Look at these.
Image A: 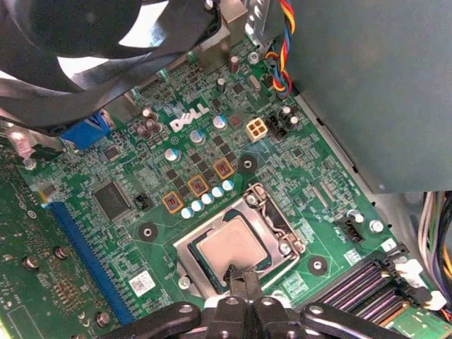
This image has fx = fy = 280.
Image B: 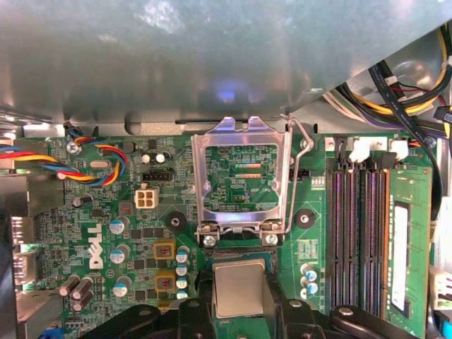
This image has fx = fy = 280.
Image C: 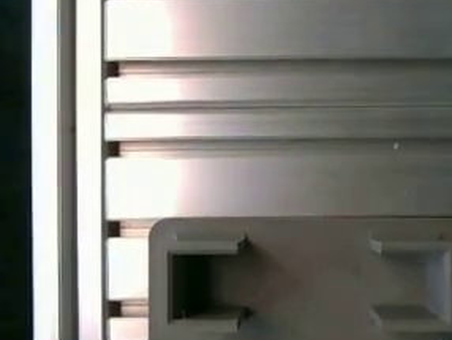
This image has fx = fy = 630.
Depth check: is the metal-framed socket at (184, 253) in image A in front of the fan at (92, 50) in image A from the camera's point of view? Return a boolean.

False

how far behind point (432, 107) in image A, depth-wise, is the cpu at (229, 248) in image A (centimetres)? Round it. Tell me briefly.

The cpu at (229, 248) in image A sits 6 cm further back.

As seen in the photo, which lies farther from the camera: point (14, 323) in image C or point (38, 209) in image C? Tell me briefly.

My answer is point (14, 323) in image C.

